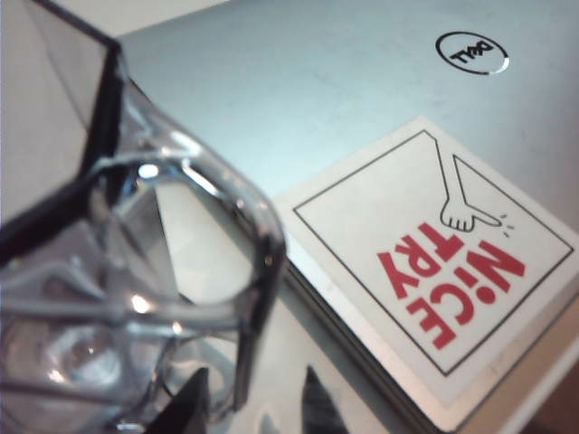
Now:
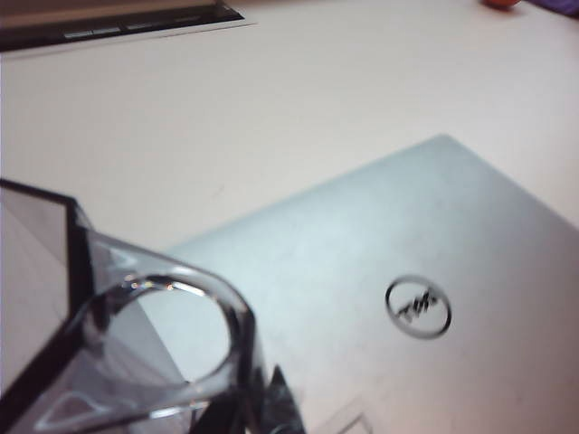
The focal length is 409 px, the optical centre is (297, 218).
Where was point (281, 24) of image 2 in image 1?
out of view
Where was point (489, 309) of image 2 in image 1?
[547, 53]
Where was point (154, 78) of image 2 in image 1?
out of view
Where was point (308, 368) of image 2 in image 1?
[363, 97]
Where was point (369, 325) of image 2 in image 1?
[422, 65]
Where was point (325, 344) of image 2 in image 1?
[377, 80]
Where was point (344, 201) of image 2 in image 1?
out of view
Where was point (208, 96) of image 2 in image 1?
out of view
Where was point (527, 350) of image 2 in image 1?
out of view
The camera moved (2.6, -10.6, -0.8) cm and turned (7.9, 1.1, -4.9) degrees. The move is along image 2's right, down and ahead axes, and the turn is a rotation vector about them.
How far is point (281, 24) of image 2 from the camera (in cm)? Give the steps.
In image 1: out of view, so can't triangulate
Estimated depth ≈ 57.2 cm
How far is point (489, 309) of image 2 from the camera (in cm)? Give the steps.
In image 1: (547, 53)
Lens distortion: small
Corrected for the turn = (547, 53) rotated by (-7.9, -1.1, 4.9) degrees = (537, 137)
Disparity in y = 137 - 309 = -172 px
Pixels from centre = 137 - 218 = -81 px
Depth = (focal length · move down - pixels from centre · move ahead) / disparity = (409 · (-10.6) - (-81) · (-0.8)) / (-172) = (-4335.4 - 64.8) / (-172) = -4400.2 / (-172) = 25.6 cm
